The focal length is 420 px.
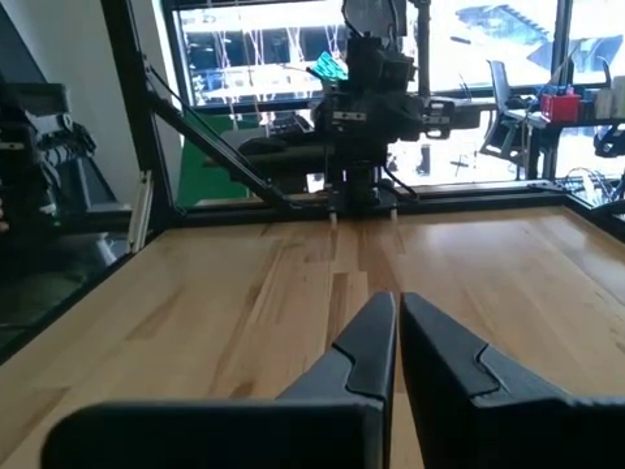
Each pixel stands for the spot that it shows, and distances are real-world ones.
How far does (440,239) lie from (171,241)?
440mm

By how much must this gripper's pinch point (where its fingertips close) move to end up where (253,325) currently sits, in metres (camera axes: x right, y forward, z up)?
(-0.084, 0.351, -0.077)

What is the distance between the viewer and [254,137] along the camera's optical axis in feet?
3.651

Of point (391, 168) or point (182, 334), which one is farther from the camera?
point (391, 168)

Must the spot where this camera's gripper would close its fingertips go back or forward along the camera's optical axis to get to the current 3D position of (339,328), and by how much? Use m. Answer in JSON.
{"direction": "forward", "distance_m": 0.326}

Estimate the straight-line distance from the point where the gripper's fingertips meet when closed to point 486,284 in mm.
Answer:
418

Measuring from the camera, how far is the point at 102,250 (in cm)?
71.4

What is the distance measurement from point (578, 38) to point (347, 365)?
12.457 feet

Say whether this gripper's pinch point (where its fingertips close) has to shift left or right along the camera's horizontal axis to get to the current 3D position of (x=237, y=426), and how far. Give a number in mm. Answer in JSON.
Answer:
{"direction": "left", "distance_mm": 29}

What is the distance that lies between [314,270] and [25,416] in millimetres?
326

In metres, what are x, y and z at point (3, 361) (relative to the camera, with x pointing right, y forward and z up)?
(-0.297, 0.443, -0.123)

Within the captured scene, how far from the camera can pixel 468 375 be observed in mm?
61

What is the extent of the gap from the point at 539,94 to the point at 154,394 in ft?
8.785

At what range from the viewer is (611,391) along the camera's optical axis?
0.303 metres

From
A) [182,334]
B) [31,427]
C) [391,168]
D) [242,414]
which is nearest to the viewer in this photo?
[242,414]

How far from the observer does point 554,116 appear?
2213mm

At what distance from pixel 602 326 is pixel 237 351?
355 mm

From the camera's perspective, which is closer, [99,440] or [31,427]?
[99,440]

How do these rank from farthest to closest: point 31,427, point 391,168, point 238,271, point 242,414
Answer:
point 391,168
point 238,271
point 31,427
point 242,414

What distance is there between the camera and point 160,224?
787 mm

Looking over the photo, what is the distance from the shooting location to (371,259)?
0.583 metres

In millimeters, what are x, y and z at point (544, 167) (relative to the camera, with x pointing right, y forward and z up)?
(1741, 2986, 504)

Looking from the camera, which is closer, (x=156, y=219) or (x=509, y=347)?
(x=509, y=347)

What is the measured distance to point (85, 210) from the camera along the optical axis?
0.870 metres

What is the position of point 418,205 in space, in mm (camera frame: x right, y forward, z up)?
(192, 746, 53)

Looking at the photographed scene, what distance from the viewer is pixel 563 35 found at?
9.670 ft

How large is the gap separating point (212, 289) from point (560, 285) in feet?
1.376
